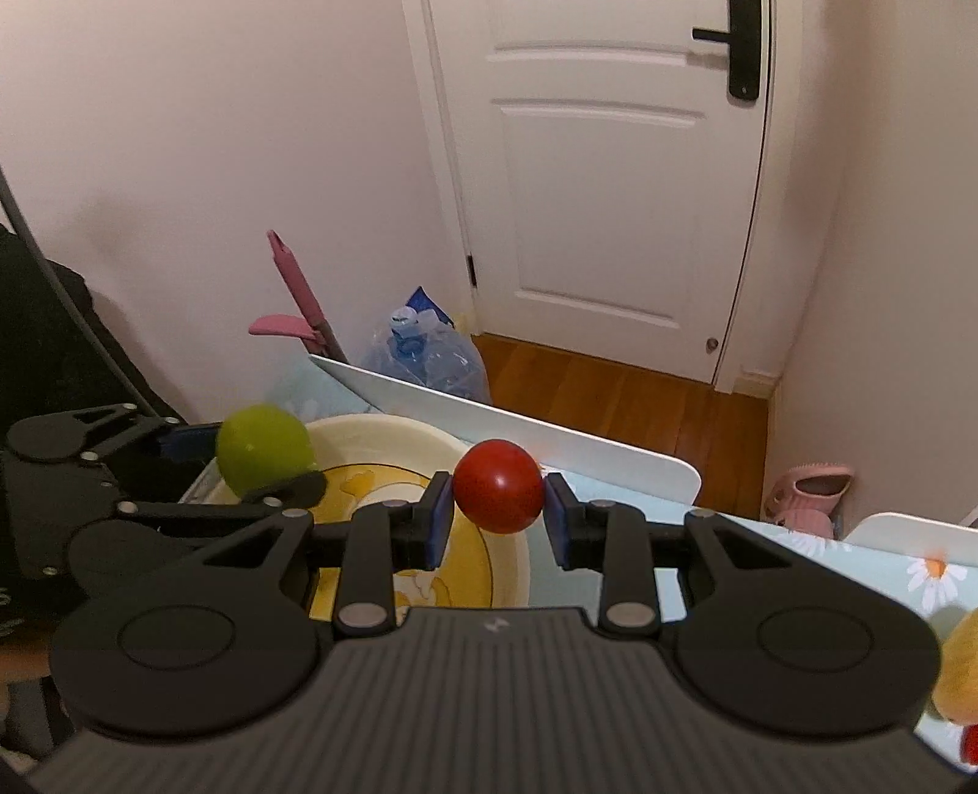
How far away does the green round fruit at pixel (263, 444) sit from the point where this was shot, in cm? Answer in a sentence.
The estimated depth of the green round fruit at pixel (263, 444) from the camera is 19.0 centimetres.
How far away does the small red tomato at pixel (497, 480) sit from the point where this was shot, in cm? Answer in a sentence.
The estimated depth of the small red tomato at pixel (497, 480) from the camera is 12.9 centimetres.
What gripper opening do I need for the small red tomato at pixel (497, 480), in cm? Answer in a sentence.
The breadth of the small red tomato at pixel (497, 480) is about 2.9 centimetres.
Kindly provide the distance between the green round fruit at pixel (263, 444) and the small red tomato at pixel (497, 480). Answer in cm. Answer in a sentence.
The actual distance between the green round fruit at pixel (263, 444) and the small red tomato at pixel (497, 480) is close to 12.4 centimetres.
